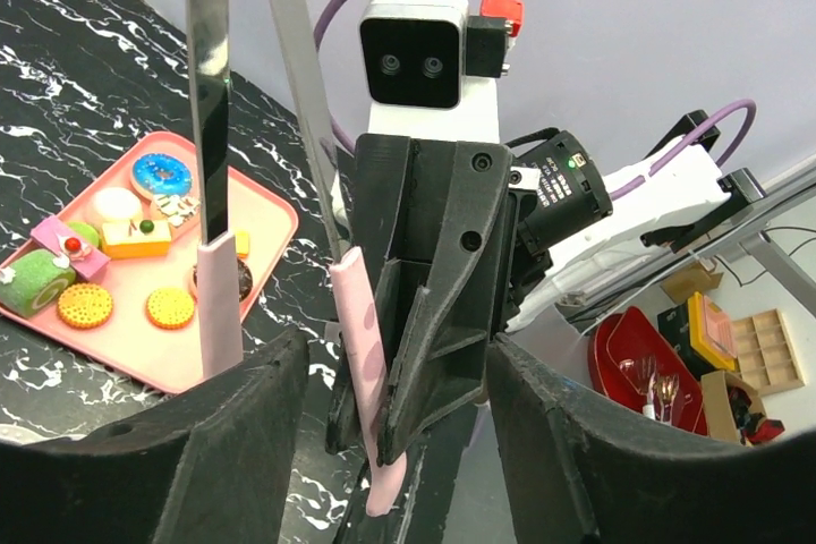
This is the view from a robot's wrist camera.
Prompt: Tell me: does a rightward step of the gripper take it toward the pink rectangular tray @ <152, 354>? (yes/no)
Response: no

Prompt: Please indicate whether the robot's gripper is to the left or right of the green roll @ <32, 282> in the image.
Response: right

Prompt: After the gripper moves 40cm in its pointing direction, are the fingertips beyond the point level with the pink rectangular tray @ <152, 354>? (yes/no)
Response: yes

